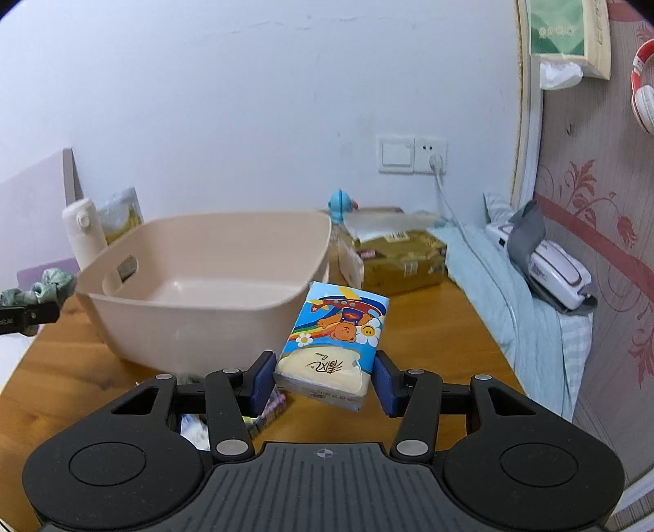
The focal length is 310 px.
To fit around the small colourful pack at x=328, y=353, the fingers should spread 1.5 in.
The range from the camera to the blue figurine at x=341, y=204 is 23.6 in.
From the lens, the small colourful pack at x=328, y=353 is about 5.0 in away.
Going straight from the small colourful pack at x=328, y=353 to the blue figurine at x=341, y=204 covers 20.2 in.
